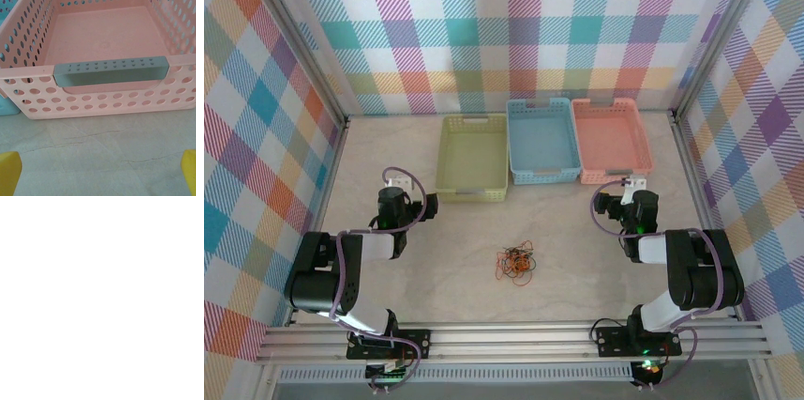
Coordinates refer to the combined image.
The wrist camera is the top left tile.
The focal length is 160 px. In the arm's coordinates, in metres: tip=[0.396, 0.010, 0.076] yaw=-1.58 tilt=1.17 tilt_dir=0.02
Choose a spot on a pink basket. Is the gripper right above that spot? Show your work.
Pink basket: at (108, 98)
Spot straight below the gripper: (106, 184)
Offset right in the image ≈ 0.006 m
Offset up in the image ≈ 0.064 m
Image right, in the arm's axes = (cos(yaw), sin(yaw)) = (cos(-1.58), sin(-1.58)) = (-0.009, -1.000)
Image up, in the arm's axes = (-sin(yaw), cos(yaw)) = (1.000, -0.009)
Move = offset right × image right + offset up × image up = 0.006 × (-0.009, -1.000) + 0.064 × (1.000, -0.009) = (0.064, -0.007) m
New position = tip + move = (0.396, 0.010) + (0.064, -0.007) = (0.460, 0.003) m
Length of the move = √(0.064² + (-0.007)²) = 0.064 m
Lined up (within 0.02 m)? 0.064 ≥ 0.02, so no
